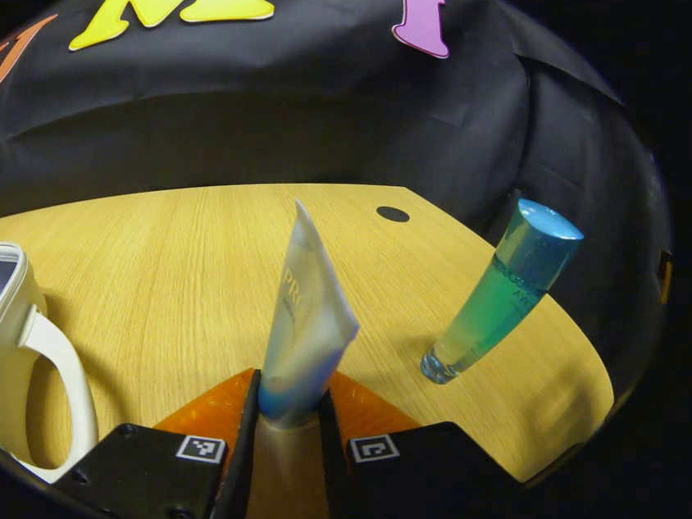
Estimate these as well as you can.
the wooden table @ [180, 275] camera depth (centimeters): 19
sensor-to-spot at pixel [440, 316] distance (centimeters): 22
closer to viewer the spot at pixel [224, 316] vs the spot at pixel [229, 249]: spot at pixel [224, 316]
deeper object, the spot at pixel [430, 384] vs the spot at pixel [416, 120]: spot at pixel [416, 120]
more remote of the spot at pixel [440, 325] and the spot at pixel [161, 296]: spot at pixel [440, 325]
